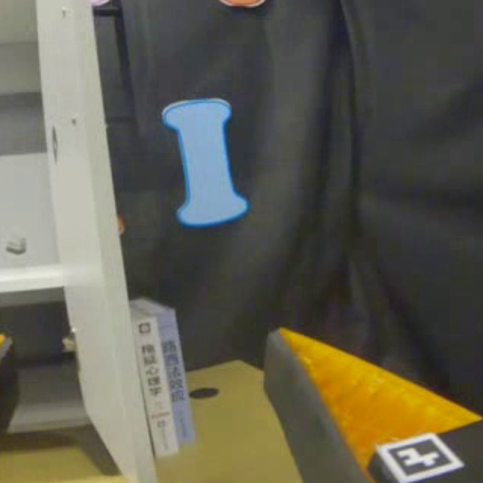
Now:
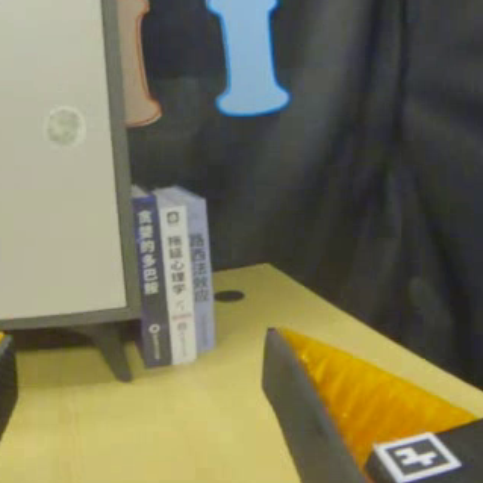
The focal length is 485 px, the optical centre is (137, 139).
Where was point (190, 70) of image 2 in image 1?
[149, 185]
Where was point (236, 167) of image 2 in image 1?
[201, 275]
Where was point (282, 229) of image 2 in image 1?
[250, 327]
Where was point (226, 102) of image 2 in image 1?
[186, 213]
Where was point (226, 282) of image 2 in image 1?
[200, 380]
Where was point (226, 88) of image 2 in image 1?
[185, 200]
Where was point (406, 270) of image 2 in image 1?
[377, 349]
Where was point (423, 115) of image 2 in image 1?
[379, 205]
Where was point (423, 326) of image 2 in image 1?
hidden
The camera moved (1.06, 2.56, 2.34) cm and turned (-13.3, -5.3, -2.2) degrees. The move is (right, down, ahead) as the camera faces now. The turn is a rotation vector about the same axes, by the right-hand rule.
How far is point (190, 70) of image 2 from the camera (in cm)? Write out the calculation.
Match in image 1: (149, 185)
Lens distortion: too large to triangulate
Depth ≈ 101.2 cm
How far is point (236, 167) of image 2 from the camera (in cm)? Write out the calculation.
Match in image 1: (201, 275)
Lens distortion: too large to triangulate
Depth ≈ 103.1 cm
